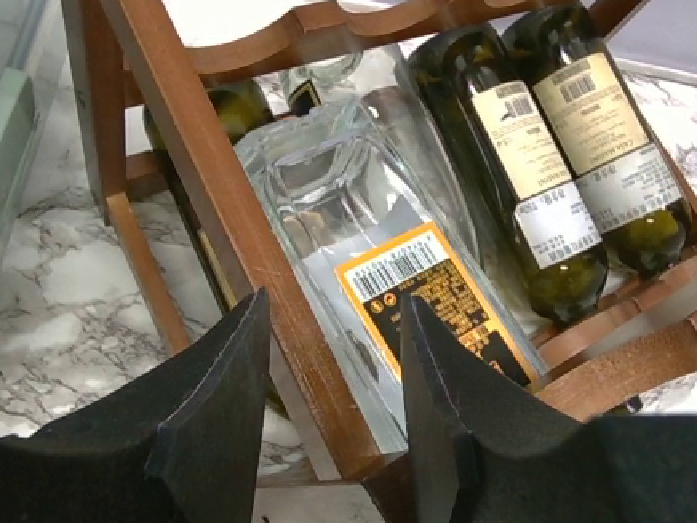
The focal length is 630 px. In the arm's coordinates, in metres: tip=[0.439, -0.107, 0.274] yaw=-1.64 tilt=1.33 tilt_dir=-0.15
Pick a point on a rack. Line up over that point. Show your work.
Rack: pixel (667, 327)
Where the gripper would land: (324, 321)
Gap right in the picture ~ 0.099 m
Gap up in the picture ~ 0.005 m
Picture right, in the arm's axes = (cos(yaw), sin(yaw)) = (cos(-1.64), sin(-1.64)) = (-0.069, -0.998)
Picture up, in the arm's axes = (-sin(yaw), cos(yaw)) = (0.998, -0.069)
Move = gap right * picture right + gap up * picture up = 0.099 * (-0.069, -0.998) + 0.005 * (0.998, -0.069) = (-0.002, -0.099) m
Goal = tip + move = (0.439, -0.107) + (-0.002, -0.099) = (0.437, -0.206) m
Length of the move = sqrt((-0.002)**2 + (-0.099)**2) = 0.099 m
Lined up before moving (within 0.02 m)? 0.099 >= 0.02, so no
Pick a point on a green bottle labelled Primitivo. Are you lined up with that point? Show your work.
Green bottle labelled Primitivo: pixel (499, 143)
Where the gripper would land: (324, 321)
Gap right in the picture ~ 0.161 m
Gap up in the picture ~ 0.187 m
Picture right, in the arm's axes = (cos(yaw), sin(yaw)) = (cos(-1.64), sin(-1.64)) = (-0.069, -0.998)
Picture up, in the arm's axes = (-sin(yaw), cos(yaw)) = (0.998, -0.069)
Move = gap right * picture right + gap up * picture up = 0.161 * (-0.069, -0.998) + 0.187 * (0.998, -0.069) = (0.176, -0.174) m
Goal = tip + move = (0.439, -0.107) + (0.176, -0.174) = (0.615, -0.281) m
Length of the move = sqrt(0.176**2 + (-0.174)**2) = 0.247 m
Lined up (within 0.02 m)? 0.247 >= 0.02, so no
